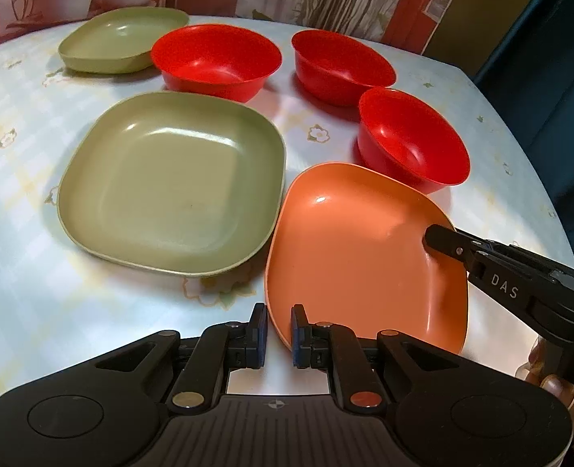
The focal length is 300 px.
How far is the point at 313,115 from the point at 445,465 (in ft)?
0.983

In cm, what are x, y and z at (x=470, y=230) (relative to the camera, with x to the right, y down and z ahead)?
(19.1, -0.4, 27.2)

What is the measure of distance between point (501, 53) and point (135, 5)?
846mm

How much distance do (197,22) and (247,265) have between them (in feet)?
1.251

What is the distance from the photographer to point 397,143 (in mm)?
291

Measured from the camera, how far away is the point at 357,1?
428 millimetres

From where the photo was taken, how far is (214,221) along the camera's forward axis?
20.3cm

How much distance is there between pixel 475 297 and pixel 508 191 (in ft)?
0.661

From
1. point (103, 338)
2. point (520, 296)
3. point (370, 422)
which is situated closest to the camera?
point (370, 422)

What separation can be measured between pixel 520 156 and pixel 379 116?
35.6cm

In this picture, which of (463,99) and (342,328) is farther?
(463,99)

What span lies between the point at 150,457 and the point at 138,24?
44.1 centimetres

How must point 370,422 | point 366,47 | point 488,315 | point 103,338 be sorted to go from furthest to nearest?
point 366,47
point 488,315
point 103,338
point 370,422

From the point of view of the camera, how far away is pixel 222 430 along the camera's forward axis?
0.049 metres

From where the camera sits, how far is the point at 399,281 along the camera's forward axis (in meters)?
0.209

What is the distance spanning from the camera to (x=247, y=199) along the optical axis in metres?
0.214

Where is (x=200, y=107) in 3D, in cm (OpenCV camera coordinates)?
(-7.0, -10.2, 22.3)

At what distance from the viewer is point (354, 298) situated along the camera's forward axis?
196 mm

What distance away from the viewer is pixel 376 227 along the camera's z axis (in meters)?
0.223

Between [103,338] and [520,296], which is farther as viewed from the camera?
[103,338]

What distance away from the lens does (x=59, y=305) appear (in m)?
0.150

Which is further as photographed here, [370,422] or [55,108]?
[55,108]

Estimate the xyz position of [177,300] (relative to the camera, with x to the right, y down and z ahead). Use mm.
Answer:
(-68, 41, 176)
